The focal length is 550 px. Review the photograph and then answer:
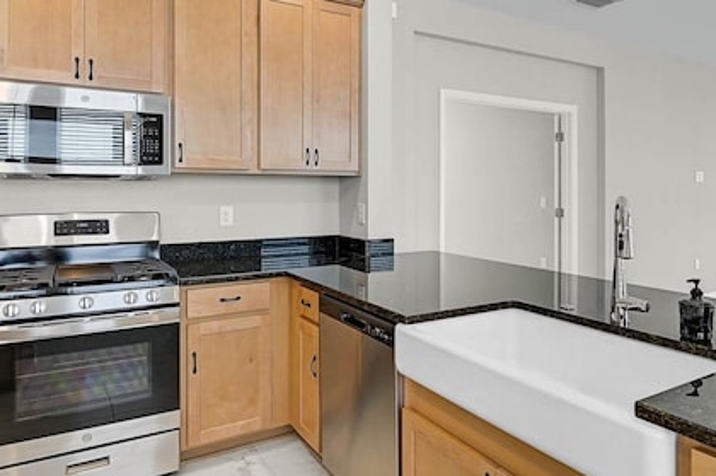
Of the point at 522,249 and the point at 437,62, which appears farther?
the point at 522,249

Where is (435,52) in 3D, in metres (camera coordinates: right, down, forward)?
(0.59, -1.41, 4.07)

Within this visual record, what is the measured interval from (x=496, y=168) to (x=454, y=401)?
13.4ft

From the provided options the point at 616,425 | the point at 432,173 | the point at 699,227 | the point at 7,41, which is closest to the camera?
the point at 616,425

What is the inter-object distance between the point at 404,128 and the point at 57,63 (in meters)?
2.23

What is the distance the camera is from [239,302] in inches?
108

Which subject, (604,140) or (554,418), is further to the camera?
(604,140)

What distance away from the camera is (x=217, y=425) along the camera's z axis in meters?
2.74

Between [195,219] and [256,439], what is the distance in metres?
1.25

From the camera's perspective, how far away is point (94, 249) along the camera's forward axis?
2.89 meters

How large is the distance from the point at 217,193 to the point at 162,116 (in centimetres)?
67

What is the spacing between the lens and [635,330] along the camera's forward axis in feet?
5.34

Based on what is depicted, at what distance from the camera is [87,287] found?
7.64ft

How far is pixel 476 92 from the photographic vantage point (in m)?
4.32

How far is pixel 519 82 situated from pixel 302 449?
335cm

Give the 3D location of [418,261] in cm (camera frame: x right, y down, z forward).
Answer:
(35, 13, 320)

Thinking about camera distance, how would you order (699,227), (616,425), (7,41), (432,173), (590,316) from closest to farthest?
(616,425) < (590,316) < (7,41) < (432,173) < (699,227)

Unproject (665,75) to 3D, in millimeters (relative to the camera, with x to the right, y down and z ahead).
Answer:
(3193, -1685, 5587)

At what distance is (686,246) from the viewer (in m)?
6.01

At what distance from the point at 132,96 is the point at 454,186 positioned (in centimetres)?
338

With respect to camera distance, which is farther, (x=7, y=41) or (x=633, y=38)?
(x=633, y=38)

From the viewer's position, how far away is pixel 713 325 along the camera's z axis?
1666mm

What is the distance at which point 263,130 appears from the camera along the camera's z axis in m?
3.05
